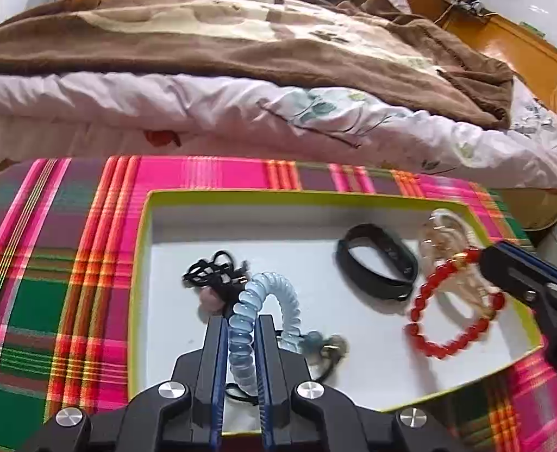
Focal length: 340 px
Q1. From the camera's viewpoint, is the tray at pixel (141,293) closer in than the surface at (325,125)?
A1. Yes

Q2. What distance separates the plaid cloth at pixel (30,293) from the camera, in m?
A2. 0.169 meters

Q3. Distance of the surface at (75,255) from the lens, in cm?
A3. 19.9 centimeters

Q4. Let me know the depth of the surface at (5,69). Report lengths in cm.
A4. 39.6 centimeters

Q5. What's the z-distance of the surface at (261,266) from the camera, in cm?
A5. 22.6 centimeters

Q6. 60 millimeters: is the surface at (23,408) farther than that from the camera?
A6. Yes

